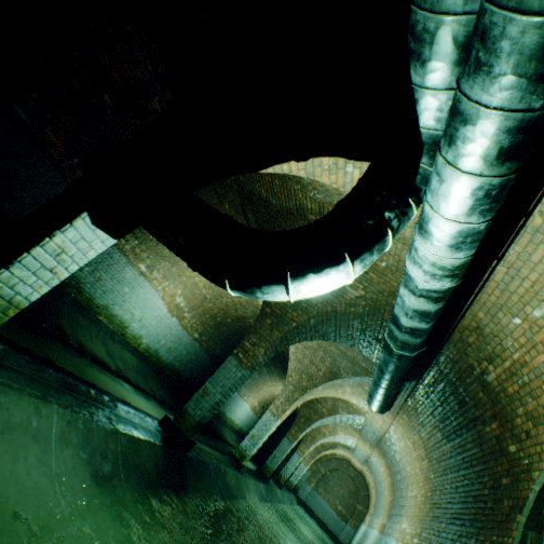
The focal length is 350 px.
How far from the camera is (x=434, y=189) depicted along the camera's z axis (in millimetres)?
2811

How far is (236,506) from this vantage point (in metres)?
8.52

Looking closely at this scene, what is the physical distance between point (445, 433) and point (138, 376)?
9160 millimetres

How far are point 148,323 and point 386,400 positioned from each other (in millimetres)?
8061

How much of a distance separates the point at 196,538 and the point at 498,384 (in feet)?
16.2

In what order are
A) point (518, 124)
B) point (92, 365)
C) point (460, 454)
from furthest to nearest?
point (92, 365) > point (460, 454) > point (518, 124)

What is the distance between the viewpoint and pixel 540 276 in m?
3.63

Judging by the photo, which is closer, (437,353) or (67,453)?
(67,453)

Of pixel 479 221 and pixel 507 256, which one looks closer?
pixel 479 221

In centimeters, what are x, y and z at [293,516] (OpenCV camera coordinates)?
(104, 1185, 1740)

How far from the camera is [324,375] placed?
11130 mm

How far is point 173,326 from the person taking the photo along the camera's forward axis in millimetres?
13050

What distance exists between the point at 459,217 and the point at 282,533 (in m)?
12.9

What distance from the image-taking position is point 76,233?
9.59 feet

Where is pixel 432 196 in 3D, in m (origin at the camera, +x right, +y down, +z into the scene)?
(1.36, -0.64, 2.88)

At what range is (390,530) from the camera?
12679 millimetres

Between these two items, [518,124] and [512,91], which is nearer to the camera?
[512,91]

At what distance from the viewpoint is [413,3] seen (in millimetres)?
2294

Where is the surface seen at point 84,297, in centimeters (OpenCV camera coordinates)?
(-505, 66, 949)

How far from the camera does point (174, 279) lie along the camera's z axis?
456 inches

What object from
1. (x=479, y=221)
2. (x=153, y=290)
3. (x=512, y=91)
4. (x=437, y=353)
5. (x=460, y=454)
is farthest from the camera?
(x=153, y=290)

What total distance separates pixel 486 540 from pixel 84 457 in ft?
18.1

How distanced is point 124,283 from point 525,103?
10191 millimetres
